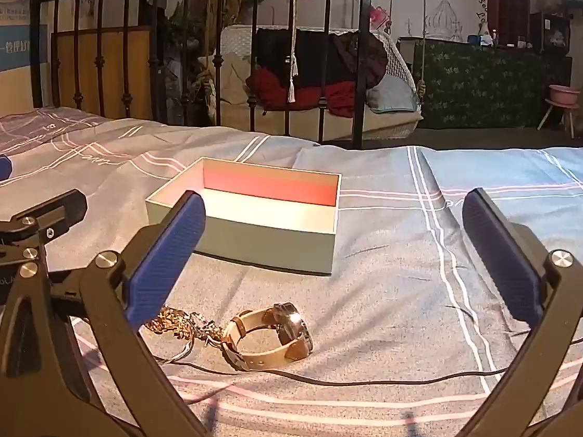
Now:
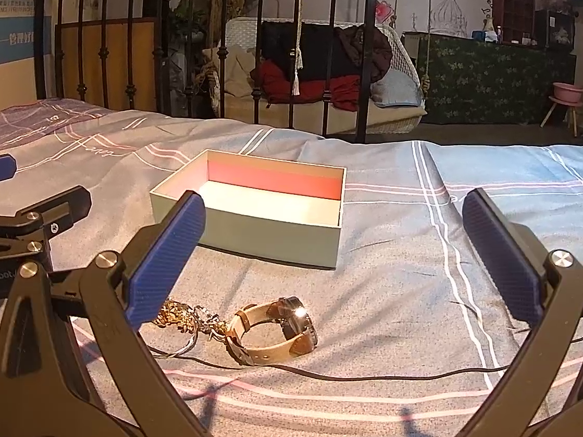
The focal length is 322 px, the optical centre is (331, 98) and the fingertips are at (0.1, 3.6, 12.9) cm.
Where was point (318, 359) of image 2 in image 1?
[313, 365]
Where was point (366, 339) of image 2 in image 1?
[360, 344]
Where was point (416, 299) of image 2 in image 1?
[410, 304]
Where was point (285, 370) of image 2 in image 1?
[280, 375]
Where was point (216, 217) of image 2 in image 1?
[212, 224]
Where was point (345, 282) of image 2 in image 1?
[340, 288]
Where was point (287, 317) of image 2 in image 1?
[283, 323]
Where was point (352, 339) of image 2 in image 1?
[347, 345]
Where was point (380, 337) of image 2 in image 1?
[374, 342]
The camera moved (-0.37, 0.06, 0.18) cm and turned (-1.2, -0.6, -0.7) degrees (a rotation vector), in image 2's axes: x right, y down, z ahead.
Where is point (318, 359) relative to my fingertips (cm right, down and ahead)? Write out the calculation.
Same point in image 1: (313, 365)
Lens distortion: too large to triangulate
Depth by eye ~ 15.1 cm
Right of the camera ~ -0.8 cm
Down from the camera ~ 16.3 cm
Offset = (right, down, depth) - fingertips = (-0.8, 16.3, 15.1) - (0.1, 3.6, 12.9) = (-0.9, 12.7, 2.2) cm
Between the fingers? no
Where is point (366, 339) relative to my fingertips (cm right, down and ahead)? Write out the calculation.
Same point in image 1: (360, 344)
Lens distortion: too large to triangulate
Depth by eye ~ 17.3 cm
Right of the camera ~ 2.3 cm
Down from the camera ~ 16.5 cm
Offset = (right, down, depth) - fingertips = (2.3, 16.5, 17.3) - (0.1, 3.6, 12.9) = (2.2, 12.9, 4.4) cm
Between the fingers? no
